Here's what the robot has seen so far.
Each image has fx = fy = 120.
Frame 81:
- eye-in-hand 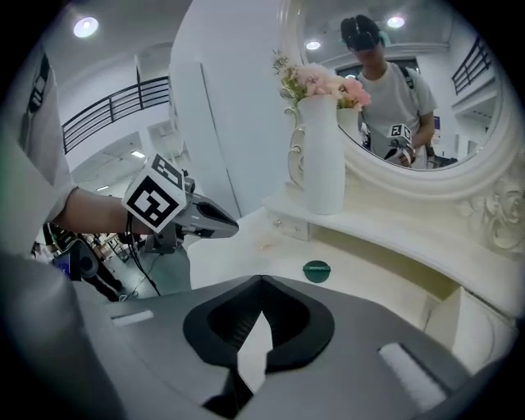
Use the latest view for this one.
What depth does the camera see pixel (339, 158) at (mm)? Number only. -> 216
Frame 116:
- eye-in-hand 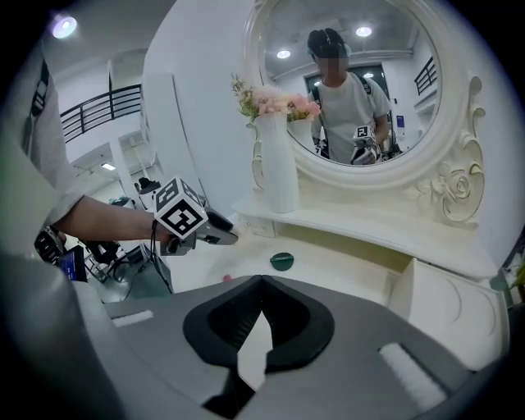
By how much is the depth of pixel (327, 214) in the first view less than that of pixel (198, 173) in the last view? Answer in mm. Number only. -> 624
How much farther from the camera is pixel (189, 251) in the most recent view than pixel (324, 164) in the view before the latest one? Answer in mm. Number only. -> 188
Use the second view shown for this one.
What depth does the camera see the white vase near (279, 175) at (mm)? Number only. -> 301
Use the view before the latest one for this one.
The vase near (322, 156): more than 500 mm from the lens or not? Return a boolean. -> false
